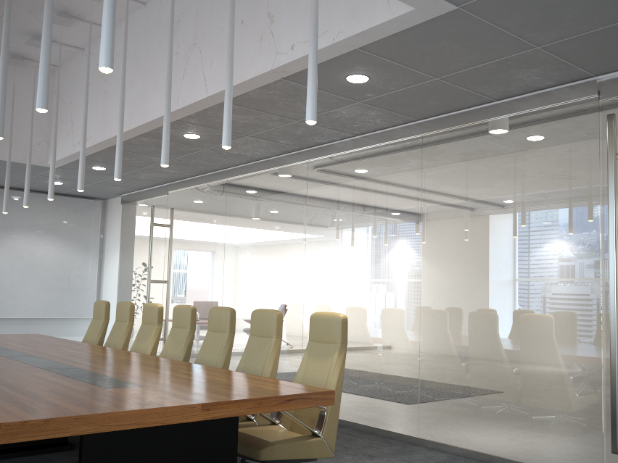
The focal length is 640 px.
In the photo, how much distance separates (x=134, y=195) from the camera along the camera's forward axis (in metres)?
12.7

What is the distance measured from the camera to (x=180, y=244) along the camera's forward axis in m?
11.2

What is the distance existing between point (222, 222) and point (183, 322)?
3.17m

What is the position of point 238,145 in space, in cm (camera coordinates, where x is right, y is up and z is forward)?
(-93, 114, 854)

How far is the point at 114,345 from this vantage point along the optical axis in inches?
331

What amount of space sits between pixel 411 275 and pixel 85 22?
5270 millimetres

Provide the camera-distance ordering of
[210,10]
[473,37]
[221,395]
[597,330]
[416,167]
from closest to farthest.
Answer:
[221,395], [473,37], [597,330], [210,10], [416,167]

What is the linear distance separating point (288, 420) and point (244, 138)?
3.94 metres

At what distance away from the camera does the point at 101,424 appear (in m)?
3.38

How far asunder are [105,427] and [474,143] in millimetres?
4594

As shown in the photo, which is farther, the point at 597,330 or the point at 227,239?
the point at 227,239

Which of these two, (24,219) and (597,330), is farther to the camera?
(24,219)

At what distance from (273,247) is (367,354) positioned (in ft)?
7.65

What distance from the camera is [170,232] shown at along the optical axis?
11511 millimetres

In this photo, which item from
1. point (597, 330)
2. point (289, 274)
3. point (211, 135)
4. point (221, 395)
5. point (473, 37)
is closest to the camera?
point (221, 395)

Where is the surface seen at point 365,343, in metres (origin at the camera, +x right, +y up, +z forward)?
(0.66, -1.31, 7.47)

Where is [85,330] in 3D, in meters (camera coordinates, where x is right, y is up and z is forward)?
(-4.70, -2.07, 13.62)

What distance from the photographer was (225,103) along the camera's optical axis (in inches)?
192

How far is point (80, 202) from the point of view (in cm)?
1351

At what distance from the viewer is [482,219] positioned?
636 centimetres

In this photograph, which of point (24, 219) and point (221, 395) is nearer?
point (221, 395)

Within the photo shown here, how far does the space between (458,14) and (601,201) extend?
7.19 ft

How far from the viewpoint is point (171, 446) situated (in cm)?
383
